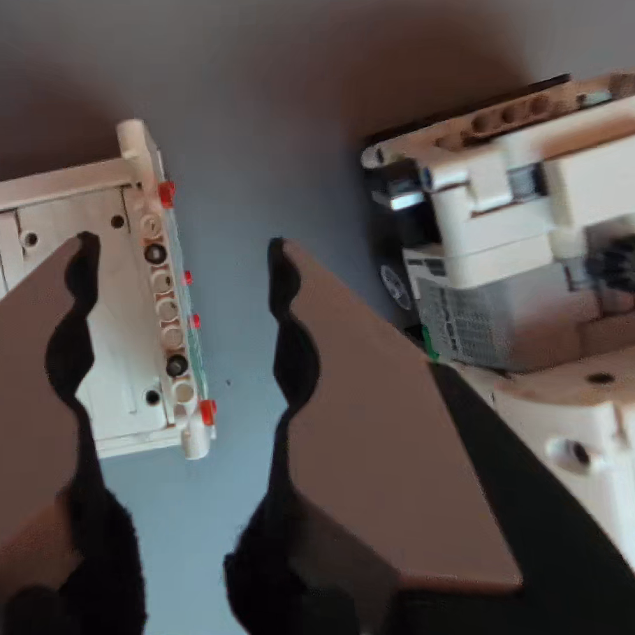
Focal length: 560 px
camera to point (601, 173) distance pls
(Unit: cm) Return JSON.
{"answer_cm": 14.0}
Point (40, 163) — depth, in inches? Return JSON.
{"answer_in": 7.3}
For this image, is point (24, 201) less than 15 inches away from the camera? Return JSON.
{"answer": true}
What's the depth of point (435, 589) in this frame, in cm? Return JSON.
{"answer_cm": 6.7}
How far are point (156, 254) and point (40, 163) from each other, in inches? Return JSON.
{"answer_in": 2.9}
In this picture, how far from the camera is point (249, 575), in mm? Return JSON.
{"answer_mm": 230}
